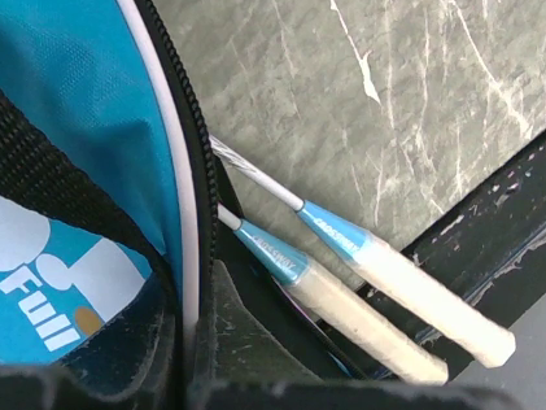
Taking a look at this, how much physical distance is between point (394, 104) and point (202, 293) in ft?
0.939

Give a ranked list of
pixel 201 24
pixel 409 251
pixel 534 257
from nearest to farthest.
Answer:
pixel 201 24 < pixel 409 251 < pixel 534 257

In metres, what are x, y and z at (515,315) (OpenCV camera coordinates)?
(0.193, 0.089, 0.467)

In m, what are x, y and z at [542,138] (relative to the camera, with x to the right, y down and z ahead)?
(0.204, -0.051, 0.444)

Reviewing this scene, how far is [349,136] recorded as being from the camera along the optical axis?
0.359m

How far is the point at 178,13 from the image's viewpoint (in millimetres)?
290

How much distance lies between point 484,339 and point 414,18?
8.52 inches

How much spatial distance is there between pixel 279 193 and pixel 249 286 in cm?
5.8

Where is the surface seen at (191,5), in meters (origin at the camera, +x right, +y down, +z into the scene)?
(-0.044, -0.105, 0.292)

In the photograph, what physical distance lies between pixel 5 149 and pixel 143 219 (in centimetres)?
3.5

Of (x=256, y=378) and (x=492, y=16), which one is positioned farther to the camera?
(x=492, y=16)

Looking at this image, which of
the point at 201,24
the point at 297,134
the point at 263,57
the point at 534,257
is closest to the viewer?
the point at 201,24

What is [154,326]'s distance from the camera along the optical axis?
0.314 feet

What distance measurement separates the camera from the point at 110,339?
0.089 meters

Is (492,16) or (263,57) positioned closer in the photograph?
(263,57)

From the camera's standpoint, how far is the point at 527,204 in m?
0.446

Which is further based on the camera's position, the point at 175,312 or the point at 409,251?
the point at 409,251

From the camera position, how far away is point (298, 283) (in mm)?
327

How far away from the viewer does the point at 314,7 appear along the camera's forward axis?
32.5 cm

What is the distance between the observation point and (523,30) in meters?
0.402

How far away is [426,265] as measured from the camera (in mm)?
414

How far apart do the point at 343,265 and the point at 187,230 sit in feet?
0.927

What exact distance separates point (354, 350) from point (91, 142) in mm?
292
